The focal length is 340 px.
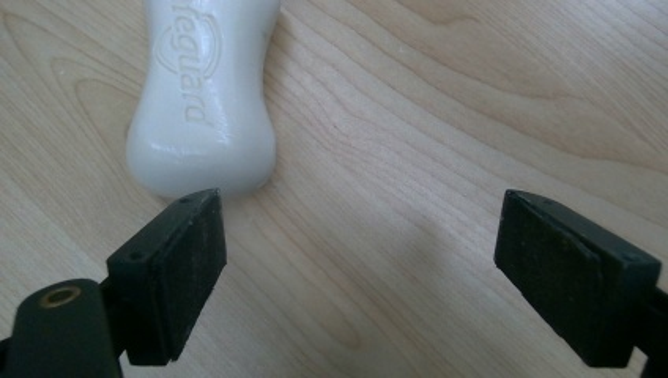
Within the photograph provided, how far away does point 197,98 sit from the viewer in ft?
0.355

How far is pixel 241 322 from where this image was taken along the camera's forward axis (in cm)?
12.8

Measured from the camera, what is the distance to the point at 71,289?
0.062m

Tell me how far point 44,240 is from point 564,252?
17.3 cm

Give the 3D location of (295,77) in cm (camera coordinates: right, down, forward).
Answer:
(-1.6, -4.6, 14.1)

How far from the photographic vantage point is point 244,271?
0.429 ft

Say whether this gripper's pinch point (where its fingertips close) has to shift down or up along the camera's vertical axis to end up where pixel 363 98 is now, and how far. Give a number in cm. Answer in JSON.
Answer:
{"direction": "up", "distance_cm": 4.3}

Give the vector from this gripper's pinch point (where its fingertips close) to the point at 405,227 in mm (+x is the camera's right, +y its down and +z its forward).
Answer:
(19, 8, 20)

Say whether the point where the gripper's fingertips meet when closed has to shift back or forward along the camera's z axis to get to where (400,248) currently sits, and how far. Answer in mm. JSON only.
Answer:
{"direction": "forward", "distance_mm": 19}

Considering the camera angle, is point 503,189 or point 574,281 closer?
point 574,281

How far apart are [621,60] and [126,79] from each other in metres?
0.206

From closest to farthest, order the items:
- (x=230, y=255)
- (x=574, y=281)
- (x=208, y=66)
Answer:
(x=574, y=281)
(x=208, y=66)
(x=230, y=255)

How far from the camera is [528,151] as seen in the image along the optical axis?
0.446 ft

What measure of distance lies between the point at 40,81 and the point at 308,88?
11.2cm

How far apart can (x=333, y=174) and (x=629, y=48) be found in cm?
13.4

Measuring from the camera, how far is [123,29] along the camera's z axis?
0.476ft

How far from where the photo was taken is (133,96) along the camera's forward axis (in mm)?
141

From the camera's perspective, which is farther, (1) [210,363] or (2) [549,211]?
(1) [210,363]

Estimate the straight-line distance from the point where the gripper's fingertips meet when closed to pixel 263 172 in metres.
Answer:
0.035

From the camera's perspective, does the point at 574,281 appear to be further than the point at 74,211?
No

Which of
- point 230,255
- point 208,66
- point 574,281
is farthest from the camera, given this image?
point 230,255

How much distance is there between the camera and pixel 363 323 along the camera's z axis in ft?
0.418

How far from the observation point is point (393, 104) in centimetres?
13.9

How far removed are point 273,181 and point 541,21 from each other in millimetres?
131

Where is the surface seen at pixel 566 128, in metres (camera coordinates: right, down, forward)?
(0.094, -0.024, 0.137)

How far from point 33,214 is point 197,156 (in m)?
0.083

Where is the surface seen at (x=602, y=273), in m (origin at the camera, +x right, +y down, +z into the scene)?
(0.050, 0.016, 0.063)
